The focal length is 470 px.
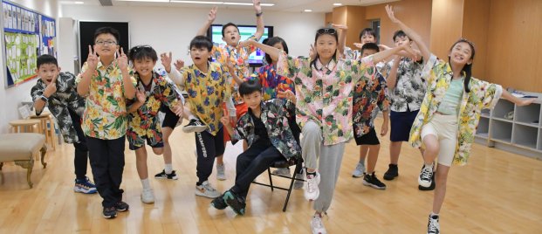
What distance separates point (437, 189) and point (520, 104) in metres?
0.80

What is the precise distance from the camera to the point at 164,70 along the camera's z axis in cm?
388

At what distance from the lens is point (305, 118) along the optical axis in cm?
309

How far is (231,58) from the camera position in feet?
15.3

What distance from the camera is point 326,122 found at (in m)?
3.04

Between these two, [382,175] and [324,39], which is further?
[382,175]

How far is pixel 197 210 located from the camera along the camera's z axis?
373 centimetres

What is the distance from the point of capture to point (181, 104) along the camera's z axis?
3762 mm

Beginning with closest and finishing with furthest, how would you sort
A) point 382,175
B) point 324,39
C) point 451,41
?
point 324,39, point 382,175, point 451,41

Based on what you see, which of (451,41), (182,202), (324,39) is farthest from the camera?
(451,41)

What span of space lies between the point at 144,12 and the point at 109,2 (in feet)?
4.87

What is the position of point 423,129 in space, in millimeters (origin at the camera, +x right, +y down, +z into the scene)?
(1024, 85, 3160)

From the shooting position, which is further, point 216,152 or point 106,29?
point 216,152

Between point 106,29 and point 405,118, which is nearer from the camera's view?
point 106,29

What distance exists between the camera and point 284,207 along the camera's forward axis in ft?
12.3

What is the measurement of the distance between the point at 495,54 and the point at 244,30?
720 centimetres

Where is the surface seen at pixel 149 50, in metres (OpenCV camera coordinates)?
(-0.91, -0.50, 3.52)

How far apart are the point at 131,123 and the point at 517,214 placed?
3139mm

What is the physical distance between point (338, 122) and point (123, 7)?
34.3 ft

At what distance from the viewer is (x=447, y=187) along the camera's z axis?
448cm

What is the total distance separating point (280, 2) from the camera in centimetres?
1080

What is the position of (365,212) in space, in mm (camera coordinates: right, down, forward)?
(751, 762, 3756)

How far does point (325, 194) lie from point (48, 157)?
385cm
